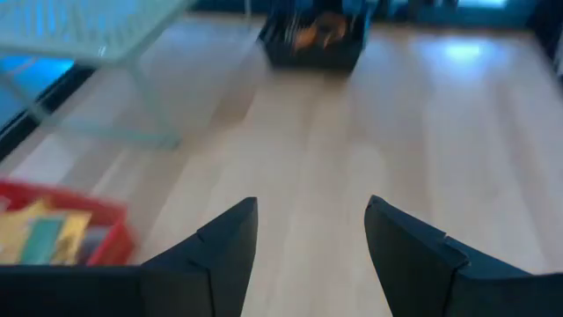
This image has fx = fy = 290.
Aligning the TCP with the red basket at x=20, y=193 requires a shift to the left.
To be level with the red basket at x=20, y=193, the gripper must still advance 15.0 cm.
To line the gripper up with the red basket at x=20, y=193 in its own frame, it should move 26.7 cm left and 6.8 cm down.
